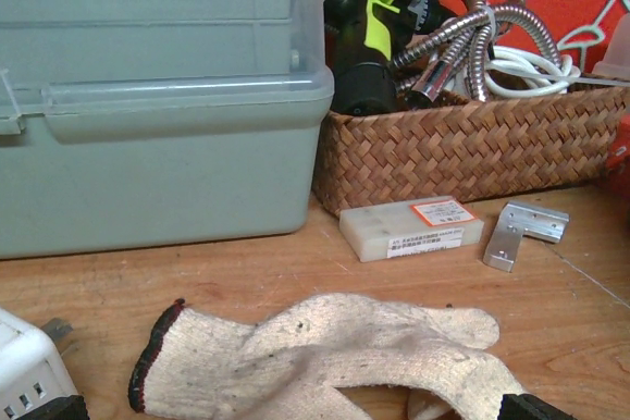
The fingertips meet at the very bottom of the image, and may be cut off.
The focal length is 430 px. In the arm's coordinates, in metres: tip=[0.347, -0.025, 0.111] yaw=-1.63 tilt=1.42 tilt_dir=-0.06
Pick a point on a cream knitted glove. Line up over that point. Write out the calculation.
Cream knitted glove: at (271, 385)
Where the gripper would land: below the picture
Offset right in the picture ≈ -0.010 m
Offset up in the picture ≈ 0.072 m
Picture right, in the arm's axes = (cos(yaw), sin(yaw)) = (cos(-1.63), sin(-1.63)) = (-0.059, -0.998)
Picture up, in the arm's axes = (-sin(yaw), cos(yaw)) = (0.998, -0.059)
Move = offset right · picture right + offset up · picture up = -0.010 · (-0.059, -0.998) + 0.072 · (0.998, -0.059) = (0.072, 0.006) m
Goal = tip + move = (0.347, -0.025) + (0.072, 0.006) = (0.419, -0.019) m
Length of the move = √(0.072² + 0.006²) = 0.072 m
Lined up before the move (within 0.02 m)? 0.072 ≥ 0.02, so no
